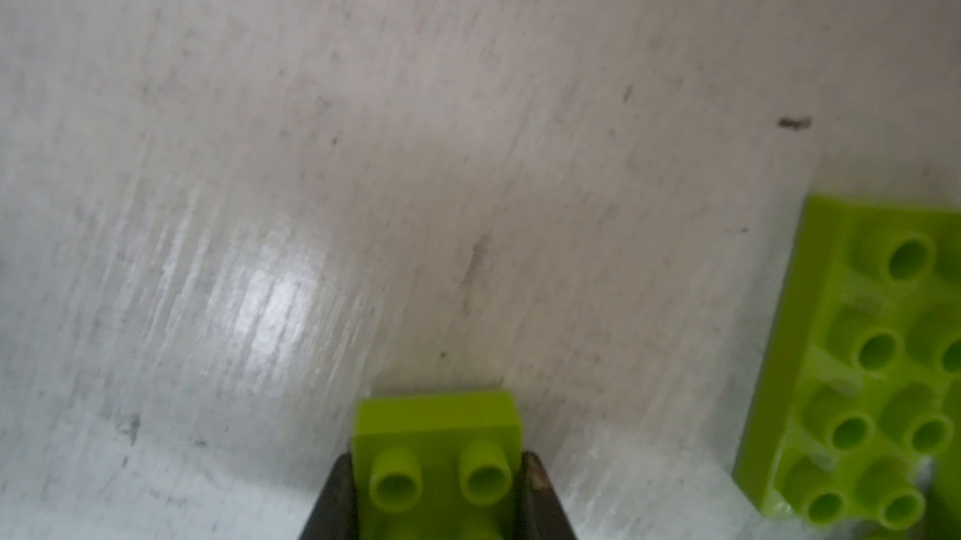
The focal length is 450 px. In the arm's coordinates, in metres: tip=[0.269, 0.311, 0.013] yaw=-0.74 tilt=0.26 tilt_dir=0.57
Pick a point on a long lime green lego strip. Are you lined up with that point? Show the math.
Long lime green lego strip: at (438, 428)
Spot straight below the gripper: (440, 485)
Error right in the image ≈ -0.001 m
Error up in the image ≈ 0.018 m
Image right, in the arm's axes = (cos(yaw), sin(yaw)) = (cos(-0.74), sin(-0.74)) = (0.738, -0.674)
Image up, in the arm's axes = (-sin(yaw), cos(yaw)) = (0.674, 0.738)
Move = error right * image right + error up * image up = -0.001 * (0.738, -0.674) + 0.018 * (0.674, 0.738) = (0.011, 0.014) m
Goal = tip + move = (0.269, 0.311) + (0.011, 0.014) = (0.280, 0.325) m
Length of the move = sqrt(0.011^2 + 0.014^2) = 0.018 m
Lined up (within 0.02 m)? 0.018 < 0.02, so yes
